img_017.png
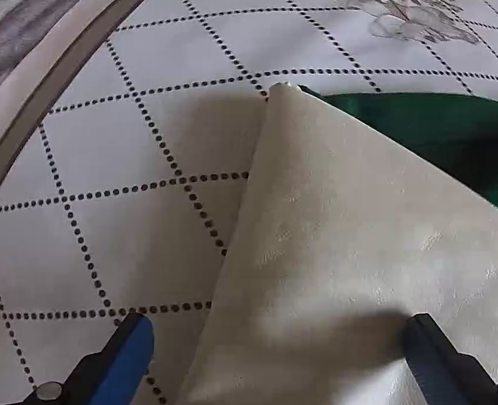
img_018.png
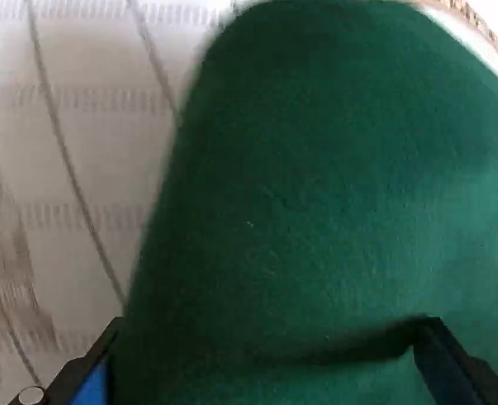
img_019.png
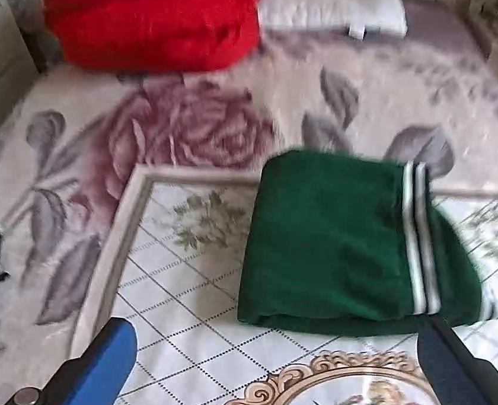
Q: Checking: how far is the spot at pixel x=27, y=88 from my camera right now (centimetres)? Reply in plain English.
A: It's roughly 152.9 centimeters from the lens.
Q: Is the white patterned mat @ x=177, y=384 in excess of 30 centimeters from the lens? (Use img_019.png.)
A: yes
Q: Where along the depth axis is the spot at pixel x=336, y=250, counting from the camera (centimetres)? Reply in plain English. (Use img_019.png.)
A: Roughly 48.0 centimeters from the viewpoint.
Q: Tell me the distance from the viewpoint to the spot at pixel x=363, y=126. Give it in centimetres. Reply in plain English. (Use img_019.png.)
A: 73.6 centimeters or so.
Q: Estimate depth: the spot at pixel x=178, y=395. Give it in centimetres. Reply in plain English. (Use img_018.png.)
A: 7.5 centimeters from the camera.
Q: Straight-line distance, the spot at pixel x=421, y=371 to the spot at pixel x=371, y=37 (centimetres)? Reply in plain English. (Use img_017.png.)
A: It comes to 20.3 centimeters.
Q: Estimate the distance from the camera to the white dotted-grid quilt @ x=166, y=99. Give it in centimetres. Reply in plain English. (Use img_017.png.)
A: Somewhere near 20.0 centimeters.
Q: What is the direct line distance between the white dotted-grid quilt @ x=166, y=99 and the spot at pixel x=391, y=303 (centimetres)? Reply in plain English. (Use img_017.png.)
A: Close to 15.8 centimeters.
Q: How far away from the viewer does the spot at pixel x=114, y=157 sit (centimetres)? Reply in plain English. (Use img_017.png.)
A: I'd say 18.8 centimeters.
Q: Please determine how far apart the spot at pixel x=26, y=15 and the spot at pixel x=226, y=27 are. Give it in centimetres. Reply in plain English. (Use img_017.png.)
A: Close to 19.1 centimeters.
